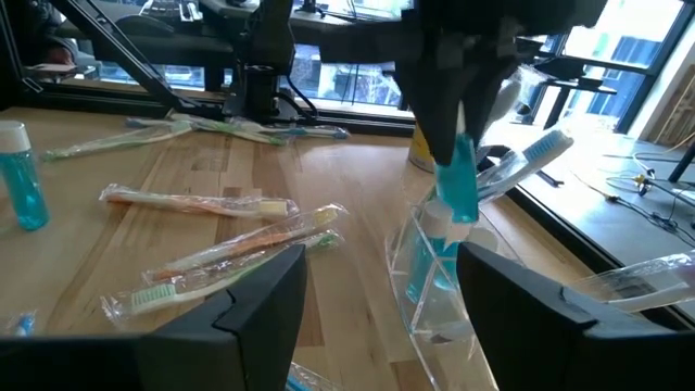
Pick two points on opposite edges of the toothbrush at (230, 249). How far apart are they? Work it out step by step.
Real size: about 18.8 cm
Opposite edges: (147, 277), (337, 214)
Size in the image = sqrt((337 - 147)^2 + (277 - 214)^2) = 200 px
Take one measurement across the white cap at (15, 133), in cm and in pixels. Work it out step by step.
Real size: about 2.6 cm
Opposite edges: (15, 121), (15, 152)
Size in the image = 152 - 121 = 31 px
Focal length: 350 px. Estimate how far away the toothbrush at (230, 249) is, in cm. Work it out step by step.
Depth = focal length * real size / size in the image = 350 * 18.8 / 200 = 32.9 cm
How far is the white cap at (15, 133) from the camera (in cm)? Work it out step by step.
Depth = focal length * real size / size in the image = 350 * 2.6 / 31 = 29.4 cm
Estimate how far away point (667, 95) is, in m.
4.038
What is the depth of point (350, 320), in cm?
27.9
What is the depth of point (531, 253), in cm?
40.7
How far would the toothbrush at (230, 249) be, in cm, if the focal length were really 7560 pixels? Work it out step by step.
Depth = focal length * real size / size in the image = 7560 * 18.8 / 200 = 710.6 cm
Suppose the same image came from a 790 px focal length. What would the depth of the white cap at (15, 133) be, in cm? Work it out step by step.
Depth = focal length * real size / size in the image = 790 * 2.6 / 31 = 66.3 cm
